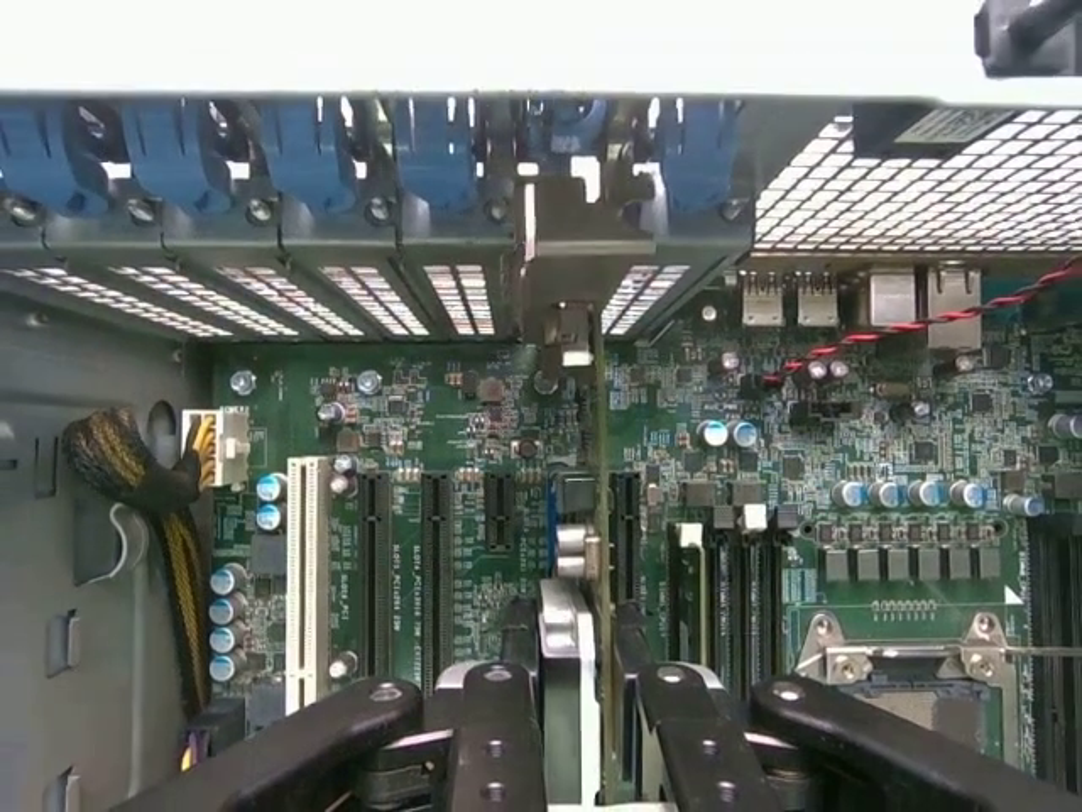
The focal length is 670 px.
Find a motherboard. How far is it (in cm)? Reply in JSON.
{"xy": [824, 523], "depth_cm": 22.4}
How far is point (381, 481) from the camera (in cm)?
21.6
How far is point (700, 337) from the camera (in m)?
0.23
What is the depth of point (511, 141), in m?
0.12
